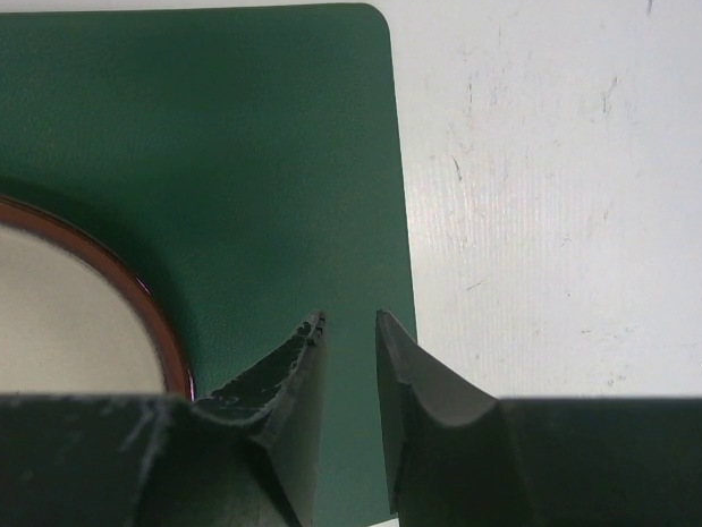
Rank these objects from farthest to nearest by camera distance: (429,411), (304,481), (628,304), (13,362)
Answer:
(628,304)
(13,362)
(304,481)
(429,411)

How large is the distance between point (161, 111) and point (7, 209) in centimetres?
7.5

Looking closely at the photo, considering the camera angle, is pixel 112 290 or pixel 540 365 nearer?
pixel 112 290

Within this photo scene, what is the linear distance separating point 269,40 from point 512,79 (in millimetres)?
132

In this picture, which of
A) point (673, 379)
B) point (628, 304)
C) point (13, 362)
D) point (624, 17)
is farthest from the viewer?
point (673, 379)

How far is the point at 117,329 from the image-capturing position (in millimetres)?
208

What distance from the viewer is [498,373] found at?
0.905 feet

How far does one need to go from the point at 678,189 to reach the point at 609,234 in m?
0.058

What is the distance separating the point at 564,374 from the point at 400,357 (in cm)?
23.4

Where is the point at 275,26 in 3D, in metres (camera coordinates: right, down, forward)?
(-0.036, -0.112, 0.209)

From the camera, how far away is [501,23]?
9.26 inches

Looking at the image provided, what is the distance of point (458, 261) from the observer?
0.837 feet

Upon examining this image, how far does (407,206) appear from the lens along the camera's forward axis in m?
0.242

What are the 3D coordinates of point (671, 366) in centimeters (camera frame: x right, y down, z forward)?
(23.0, 7.4, 31.0)

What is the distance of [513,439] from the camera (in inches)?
1.34

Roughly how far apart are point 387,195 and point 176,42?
123 mm

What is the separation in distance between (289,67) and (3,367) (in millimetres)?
192

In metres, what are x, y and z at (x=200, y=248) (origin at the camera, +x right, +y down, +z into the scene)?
(-0.074, -0.007, 0.218)

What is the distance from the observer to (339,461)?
0.260 metres

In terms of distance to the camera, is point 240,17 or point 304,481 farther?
point 240,17

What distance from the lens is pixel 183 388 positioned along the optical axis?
21.5 centimetres

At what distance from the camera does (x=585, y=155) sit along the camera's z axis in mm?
262
